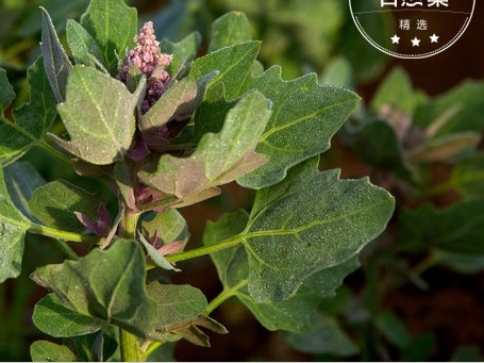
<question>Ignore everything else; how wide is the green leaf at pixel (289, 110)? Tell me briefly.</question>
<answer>Probably around 1.6 inches.</answer>
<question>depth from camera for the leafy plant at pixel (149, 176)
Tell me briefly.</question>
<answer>I'd say 15.4 inches.</answer>
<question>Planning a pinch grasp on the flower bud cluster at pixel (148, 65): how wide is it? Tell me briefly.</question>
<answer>0.6 inches wide.</answer>
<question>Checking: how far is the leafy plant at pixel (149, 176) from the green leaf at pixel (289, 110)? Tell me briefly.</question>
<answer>Straight line: 2.2 inches.</answer>
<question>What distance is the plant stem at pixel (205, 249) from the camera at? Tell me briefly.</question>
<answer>It's roughly 16.6 inches from the lens.</answer>
